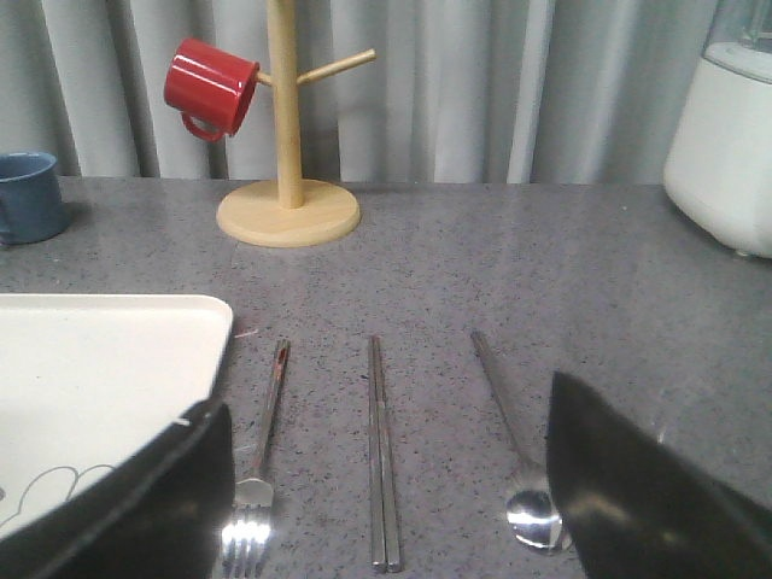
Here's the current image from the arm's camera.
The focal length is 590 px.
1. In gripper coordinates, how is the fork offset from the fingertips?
76 mm to the left, 152 mm down, 191 mm forward
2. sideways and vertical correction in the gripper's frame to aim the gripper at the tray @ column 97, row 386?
194 mm to the left, 137 mm down
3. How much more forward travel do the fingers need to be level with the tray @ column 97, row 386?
246 mm
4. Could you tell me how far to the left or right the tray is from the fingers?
194 mm to the left
